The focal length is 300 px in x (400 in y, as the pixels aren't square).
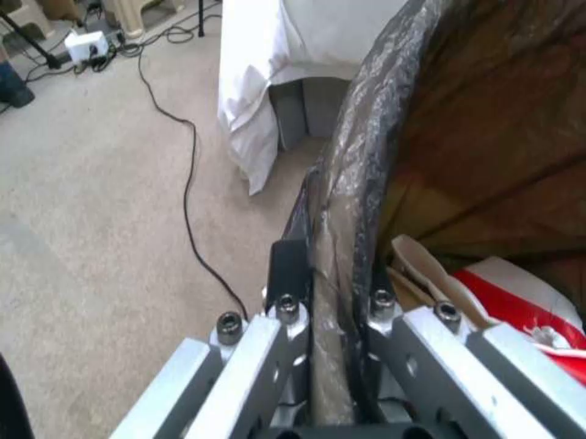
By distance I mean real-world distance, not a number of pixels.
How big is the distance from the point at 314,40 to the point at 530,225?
0.509 metres

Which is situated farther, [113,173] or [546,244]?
[113,173]

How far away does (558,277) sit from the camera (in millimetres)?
207

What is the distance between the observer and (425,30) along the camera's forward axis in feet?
0.336

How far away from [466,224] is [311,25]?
1.614 ft

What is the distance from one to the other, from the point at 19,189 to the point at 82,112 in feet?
1.099

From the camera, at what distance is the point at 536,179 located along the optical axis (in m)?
0.184

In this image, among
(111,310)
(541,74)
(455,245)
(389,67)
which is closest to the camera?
(389,67)

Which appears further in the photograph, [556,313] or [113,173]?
[113,173]

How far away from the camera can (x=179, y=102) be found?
3.693ft

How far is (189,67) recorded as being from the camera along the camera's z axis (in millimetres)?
1277

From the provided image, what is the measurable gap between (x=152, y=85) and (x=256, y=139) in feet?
2.450

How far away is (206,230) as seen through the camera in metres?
0.759

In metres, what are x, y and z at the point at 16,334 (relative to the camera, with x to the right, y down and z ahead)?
(-0.619, 0.189, 0.664)

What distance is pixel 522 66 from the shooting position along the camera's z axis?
0.452ft

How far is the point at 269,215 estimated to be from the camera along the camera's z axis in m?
0.761

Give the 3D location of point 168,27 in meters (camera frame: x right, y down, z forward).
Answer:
(-0.649, -0.770, 1.562)

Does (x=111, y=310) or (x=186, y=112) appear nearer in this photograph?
(x=111, y=310)

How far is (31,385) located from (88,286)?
0.586 feet

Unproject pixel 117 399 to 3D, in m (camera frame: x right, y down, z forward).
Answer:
(-0.329, 0.252, 0.558)

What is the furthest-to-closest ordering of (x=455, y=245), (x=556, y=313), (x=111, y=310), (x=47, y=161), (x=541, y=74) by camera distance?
(x=47, y=161) → (x=111, y=310) → (x=455, y=245) → (x=556, y=313) → (x=541, y=74)

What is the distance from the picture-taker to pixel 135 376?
22.78 inches

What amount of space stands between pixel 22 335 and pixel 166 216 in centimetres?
36.0
